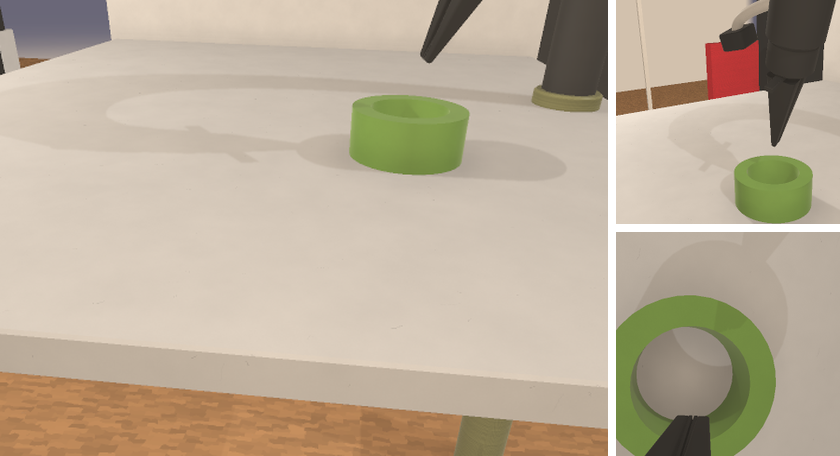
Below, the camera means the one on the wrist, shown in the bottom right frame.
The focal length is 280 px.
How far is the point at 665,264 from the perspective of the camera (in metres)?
0.219

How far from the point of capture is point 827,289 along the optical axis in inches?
9.86

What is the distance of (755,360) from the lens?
0.616ft

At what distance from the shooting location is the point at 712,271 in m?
0.227

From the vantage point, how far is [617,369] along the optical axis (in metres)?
0.168

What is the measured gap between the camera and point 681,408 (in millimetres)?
226

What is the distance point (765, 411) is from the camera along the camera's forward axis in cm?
19.1

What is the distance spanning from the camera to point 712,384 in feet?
0.758
